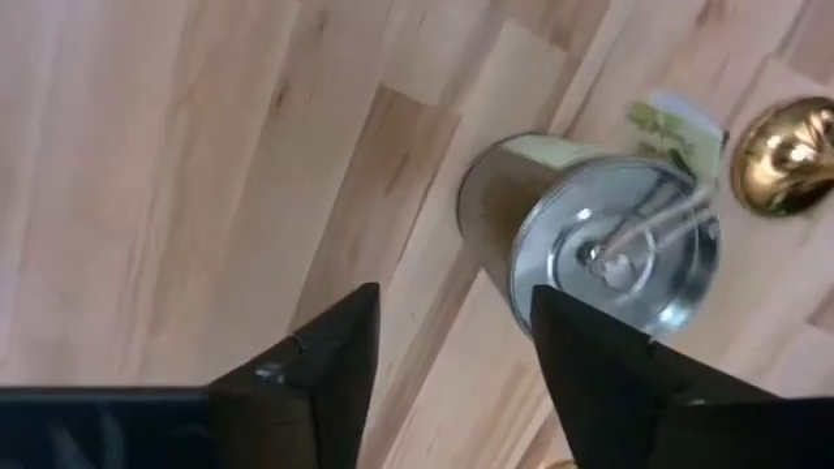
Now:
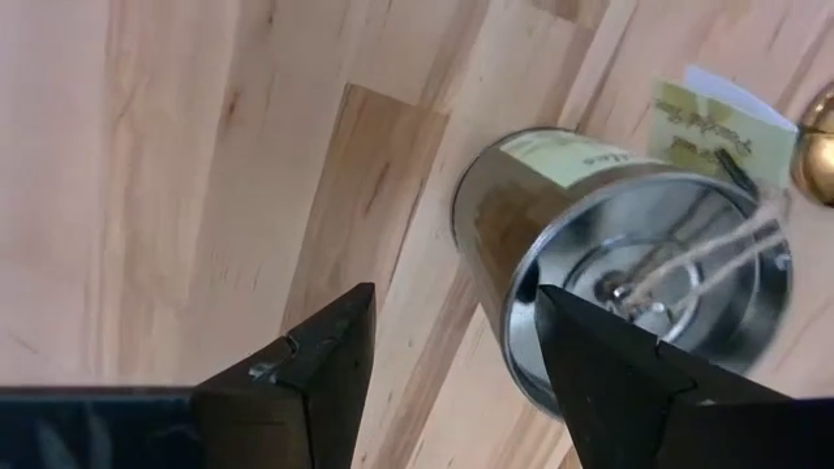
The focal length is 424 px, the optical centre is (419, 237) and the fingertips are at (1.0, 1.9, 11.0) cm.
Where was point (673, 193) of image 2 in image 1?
[636, 176]
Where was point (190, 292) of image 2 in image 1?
[224, 259]
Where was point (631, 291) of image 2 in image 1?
[604, 251]
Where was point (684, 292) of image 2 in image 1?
[644, 250]
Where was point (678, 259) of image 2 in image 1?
[639, 227]
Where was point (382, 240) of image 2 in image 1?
[398, 219]
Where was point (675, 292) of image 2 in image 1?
[637, 250]
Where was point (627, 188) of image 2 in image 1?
[603, 169]
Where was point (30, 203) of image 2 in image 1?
[92, 172]
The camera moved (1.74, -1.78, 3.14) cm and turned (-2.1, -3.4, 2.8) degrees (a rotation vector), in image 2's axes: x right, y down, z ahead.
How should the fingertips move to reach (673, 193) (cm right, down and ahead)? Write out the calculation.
Match in image 1: (636, 176)
Lens distortion: small
With the camera's turn undone = (636, 176) rotated by (2.1, 3.4, -2.8) degrees = (667, 146)
Disparity in y = 146 - 193 = -47 px
Pixels from centre = 146 - 237 = -91 px
Depth = (focal length · move down - pixels from centre · move ahead) / disparity = (424 · (-1.78) - (-91) · 3.14) / (-47) = (-754.72 - (-285.74)) / (-47) = -468.98 / (-47) = 10.0 cm
Right of the camera = (x - centre x) · depth / focal length = (673 - 419) · 10.0 / 424 = 6.0 cm
Down from the camera = (y - centre y) · depth / focal length = (193 - 237) · 10.0 / 424 = -1.0 cm
From the fingertips = (right, down, depth) - fingertips = (6.0, -1.0, 10.0) - (1.0, 1.9, 11.0) = (5.0, -2.9, -1.0) cm
Is that point where the fingertips would close? no
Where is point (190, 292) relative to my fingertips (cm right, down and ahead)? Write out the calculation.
Match in image 1: (224, 259)
Lens distortion: small
With the camera's turn undone = (224, 259) rotated by (2.1, 3.4, -2.8) degrees = (255, 252)
Disparity in x = 255 - 190 = 65 px
Pixels from centre = 255 - 419 = -164 px
Depth = (focal length · move right - pixels from centre · move ahead) / disparity = (424 · 1.74 - (-164) · 3.14) / 65 = (737.76 - (-514.96)) / 65 = 1252.72 / 65 = 19.3 cm
Right of the camera = (x - centre x) · depth / focal length = (190 - 419) · 19.3 / 424 = -10.4 cm
Down from the camera = (y - centre y) · depth / focal length = (292 - 237) · 19.3 / 424 = 2.5 cm
From the fingertips = (right, down, depth) - fingertips = (-10.4, 2.5, 19.3) - (1.0, 1.9, 11.0) = (-11.4, 0.6, 8.3) cm
Is that point where the fingertips would close? no
